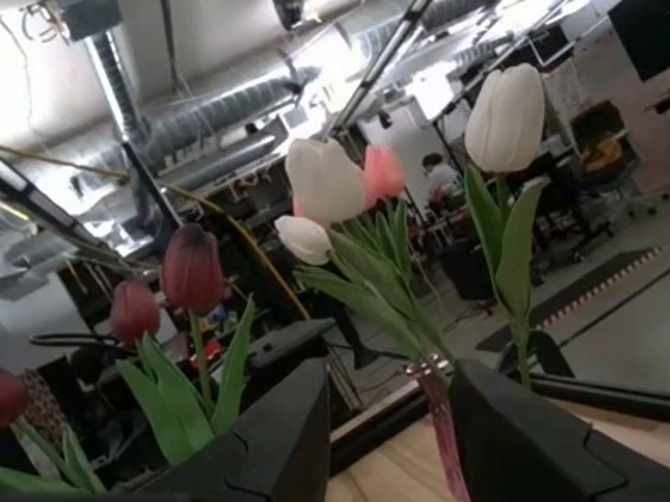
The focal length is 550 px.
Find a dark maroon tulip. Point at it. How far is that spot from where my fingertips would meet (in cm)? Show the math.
Where the fingertips would meet: pixel (397, 380), depth ≈ 10.9 cm
Dark maroon tulip: pixel (193, 278), depth ≈ 29.6 cm
Ahead = object depth − fingertip depth = 29.6 − 10.9 = 18.7 cm
Right of the fingertips ≈ -9.1 cm
Down from the fingertips ≈ -2.3 cm
Straight-line distance = √(ahead² + right² + down²) = √(18.7² + (-9.1)² + (-2.3)²) = 20.9 cm
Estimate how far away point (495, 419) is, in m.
0.083
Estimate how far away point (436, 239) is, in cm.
520.4
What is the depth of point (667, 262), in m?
3.271
